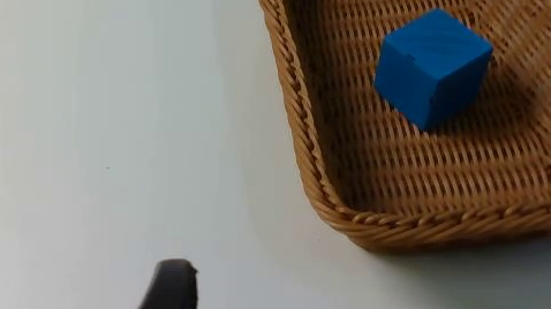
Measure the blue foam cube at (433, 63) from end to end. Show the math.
True span ≈ 6.9 cm
Opposite edges: (398, 108), (463, 25)
Span in pixels = √((463 - 398)² + (108 - 25)²) = 105 px
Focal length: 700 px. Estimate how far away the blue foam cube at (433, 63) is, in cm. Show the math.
Distance = focal length · true span / span in pixels = 700 · 6.9 / 105 = 46.0 cm
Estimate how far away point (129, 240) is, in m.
0.46
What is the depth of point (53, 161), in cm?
50.4
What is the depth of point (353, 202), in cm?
45.3
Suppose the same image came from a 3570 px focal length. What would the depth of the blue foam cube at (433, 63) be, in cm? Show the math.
Distance = focal length · true span / span in pixels = 3570 · 6.9 / 105 = 234.6 cm
